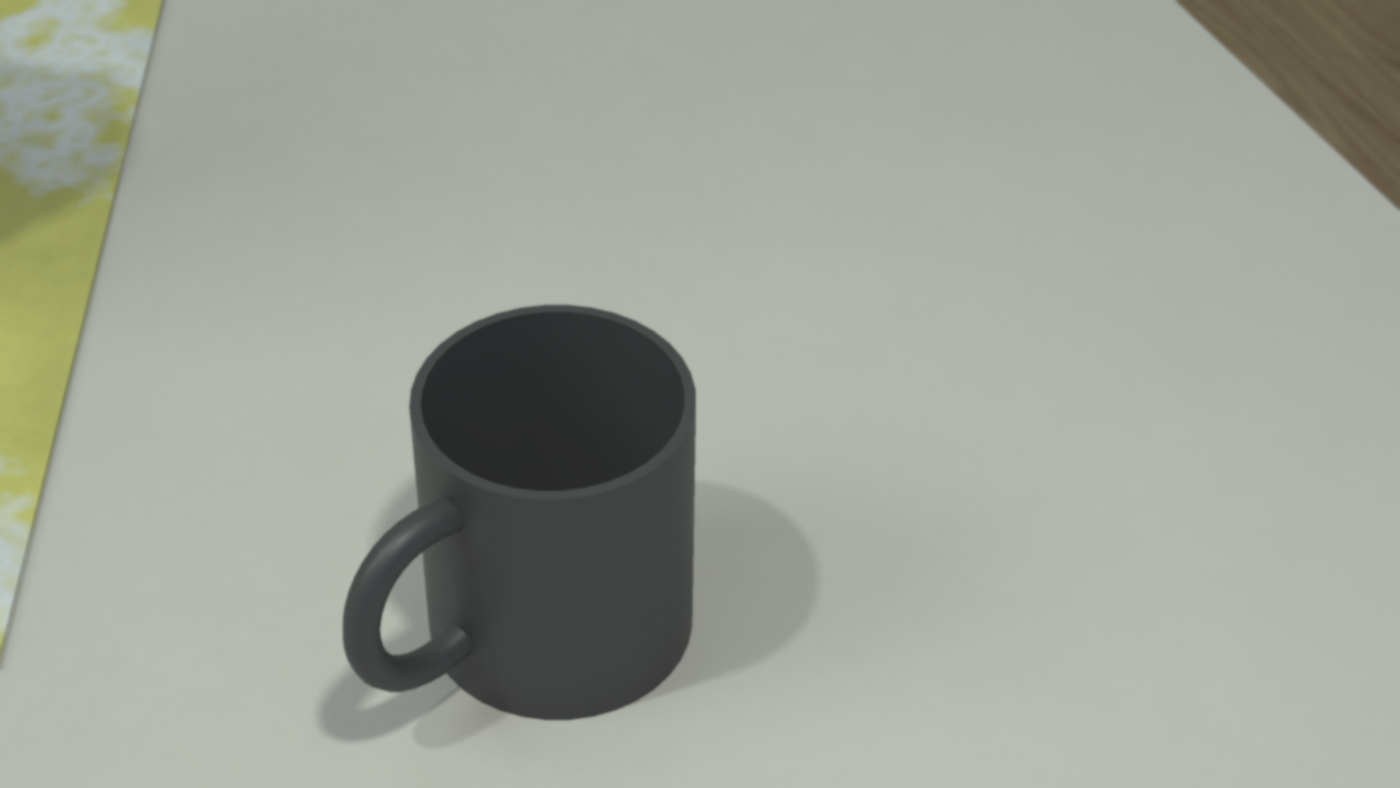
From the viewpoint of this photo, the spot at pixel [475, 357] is 26.6 inches away.
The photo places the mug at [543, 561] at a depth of 25.2 inches.
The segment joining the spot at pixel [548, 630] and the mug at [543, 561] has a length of 1.0 inches.
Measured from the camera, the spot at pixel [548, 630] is 25.9 inches away.
